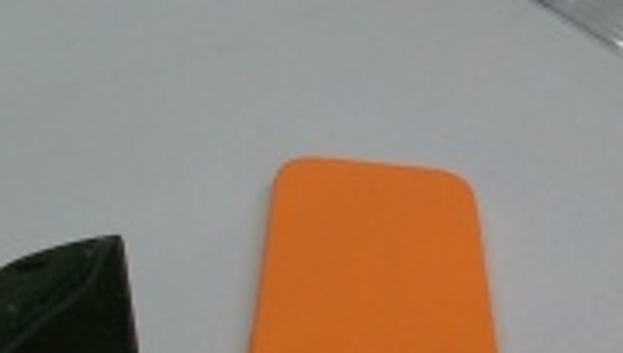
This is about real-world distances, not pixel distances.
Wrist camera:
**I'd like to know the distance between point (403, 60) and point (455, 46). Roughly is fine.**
roughly 3 centimeters

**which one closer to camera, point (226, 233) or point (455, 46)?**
point (226, 233)

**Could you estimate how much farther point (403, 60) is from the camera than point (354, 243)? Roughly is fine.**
roughly 12 centimeters

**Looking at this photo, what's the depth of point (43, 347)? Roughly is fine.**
roughly 7 centimeters

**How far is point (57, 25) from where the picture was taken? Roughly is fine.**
roughly 37 centimeters

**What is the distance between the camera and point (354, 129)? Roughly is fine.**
roughly 33 centimeters

